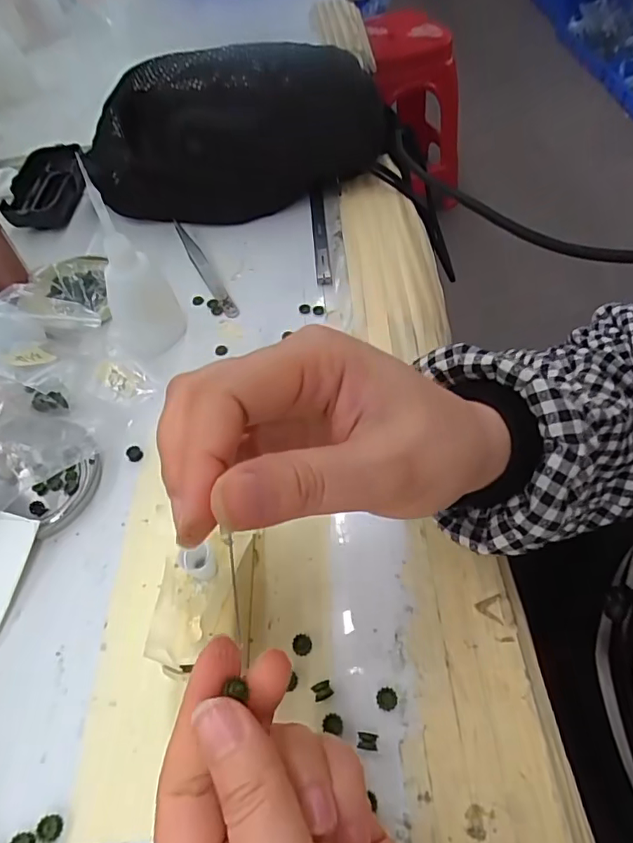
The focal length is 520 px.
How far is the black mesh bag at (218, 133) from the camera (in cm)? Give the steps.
Edge pixels: (84, 156), (385, 112)
True span across the line of sight ≈ 24.7 cm
Apparent span = √((385 − 84)² + (156 − 112)²) = 304 px
Depth = focal length × true span ÷ apparent span = 520 × 24.7 ÷ 304 = 42.2 cm
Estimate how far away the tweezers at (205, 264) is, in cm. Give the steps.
Edge pixels: (176, 222), (235, 318)
True span across the line of sight ≈ 8.8 cm
Apparent span = √((235 − 176)² + (318 − 222)²) = 113 px
Depth = focal length × true span ÷ apparent span = 520 × 8.8 ÷ 113 = 40.5 cm
